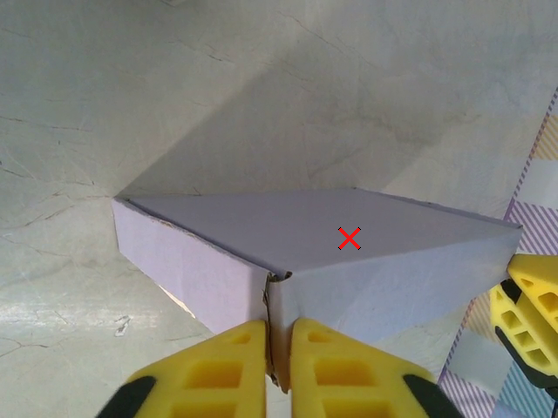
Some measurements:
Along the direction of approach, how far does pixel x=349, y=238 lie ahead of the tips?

Estimated 46 millimeters.

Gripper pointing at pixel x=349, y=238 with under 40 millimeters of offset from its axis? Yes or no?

yes

